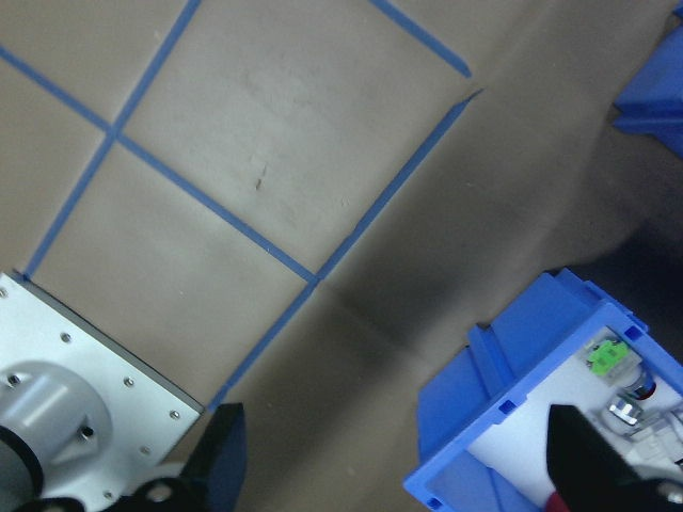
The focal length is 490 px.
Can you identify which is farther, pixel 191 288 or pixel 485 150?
pixel 191 288

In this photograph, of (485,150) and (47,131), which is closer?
(485,150)

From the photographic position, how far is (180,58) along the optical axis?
44.8cm

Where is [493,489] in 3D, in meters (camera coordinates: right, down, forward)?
(0.135, 0.213, 0.452)

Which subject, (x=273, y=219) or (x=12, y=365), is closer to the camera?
(x=273, y=219)

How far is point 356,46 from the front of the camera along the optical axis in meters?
0.432

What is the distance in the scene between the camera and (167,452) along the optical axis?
21.48 inches

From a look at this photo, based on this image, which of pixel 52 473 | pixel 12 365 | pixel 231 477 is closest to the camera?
pixel 231 477

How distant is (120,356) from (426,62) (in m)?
0.423

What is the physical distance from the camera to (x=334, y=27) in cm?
42.9

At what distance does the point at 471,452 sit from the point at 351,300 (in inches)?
7.47

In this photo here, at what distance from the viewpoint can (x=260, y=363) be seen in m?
0.514

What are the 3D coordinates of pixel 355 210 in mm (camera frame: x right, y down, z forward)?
(9, -43, 466)

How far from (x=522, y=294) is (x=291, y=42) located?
312 millimetres

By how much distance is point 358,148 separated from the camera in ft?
1.484

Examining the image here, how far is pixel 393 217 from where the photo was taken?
0.465 metres

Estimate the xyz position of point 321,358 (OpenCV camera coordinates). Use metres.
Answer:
(-0.025, 0.105, 0.507)

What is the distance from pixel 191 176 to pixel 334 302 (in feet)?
0.605

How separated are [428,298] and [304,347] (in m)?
0.136

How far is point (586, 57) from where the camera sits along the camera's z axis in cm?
41.6

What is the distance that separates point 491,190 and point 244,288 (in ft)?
0.839

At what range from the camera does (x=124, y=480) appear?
0.559m

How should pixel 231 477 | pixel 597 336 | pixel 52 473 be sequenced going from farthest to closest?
pixel 52 473 > pixel 597 336 > pixel 231 477
